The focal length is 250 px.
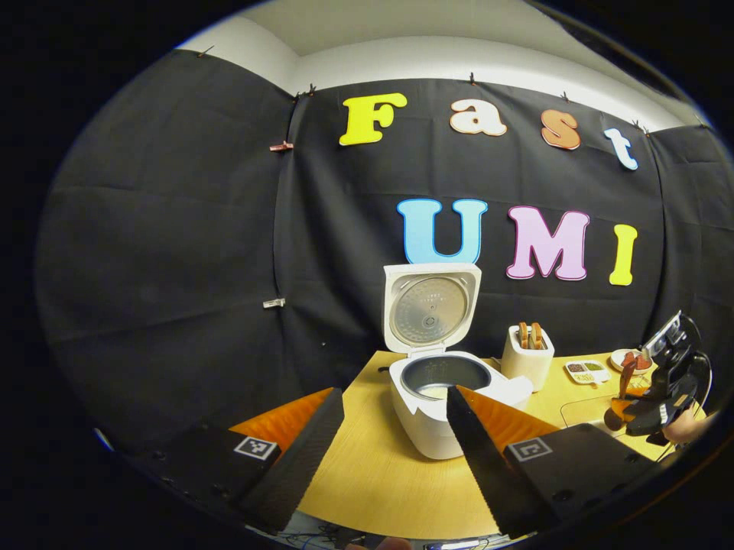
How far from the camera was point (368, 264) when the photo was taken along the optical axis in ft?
2.926

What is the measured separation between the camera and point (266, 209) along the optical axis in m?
0.868

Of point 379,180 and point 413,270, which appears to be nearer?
point 413,270

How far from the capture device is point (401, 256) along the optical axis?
34.03 inches

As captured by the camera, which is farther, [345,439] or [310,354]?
[310,354]

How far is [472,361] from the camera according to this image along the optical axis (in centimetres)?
50.9

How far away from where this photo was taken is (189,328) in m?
0.569

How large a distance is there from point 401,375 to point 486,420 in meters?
0.427

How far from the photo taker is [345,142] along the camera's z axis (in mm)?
842

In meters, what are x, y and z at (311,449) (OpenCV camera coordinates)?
(-0.029, 0.091, 0.084)

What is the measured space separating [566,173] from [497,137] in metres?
0.326

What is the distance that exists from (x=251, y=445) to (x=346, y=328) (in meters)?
0.904

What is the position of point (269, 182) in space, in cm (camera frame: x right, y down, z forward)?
(-39.9, -42.0, 86.5)

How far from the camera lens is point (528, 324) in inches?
30.39

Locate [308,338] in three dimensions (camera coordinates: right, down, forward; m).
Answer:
(-0.249, 0.296, 0.973)

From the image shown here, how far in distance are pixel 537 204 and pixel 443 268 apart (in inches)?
23.21

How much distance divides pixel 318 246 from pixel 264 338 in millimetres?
454

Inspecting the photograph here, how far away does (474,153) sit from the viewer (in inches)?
29.11

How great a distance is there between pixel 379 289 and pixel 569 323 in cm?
80.0

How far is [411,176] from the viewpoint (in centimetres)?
80.8
